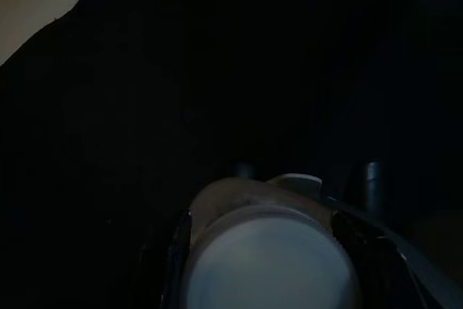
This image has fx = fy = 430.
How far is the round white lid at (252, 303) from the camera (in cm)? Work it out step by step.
Real span ≈ 3.6 cm
Opposite edges: (181, 303), (357, 303)
Span in pixels = 357 − 181 = 176 px
Depth = focal length × real span ÷ span in pixels = 430 × 3.6 ÷ 176 = 8.8 cm
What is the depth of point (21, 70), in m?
0.544
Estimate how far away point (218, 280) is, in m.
0.087
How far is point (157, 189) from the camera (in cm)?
58.6
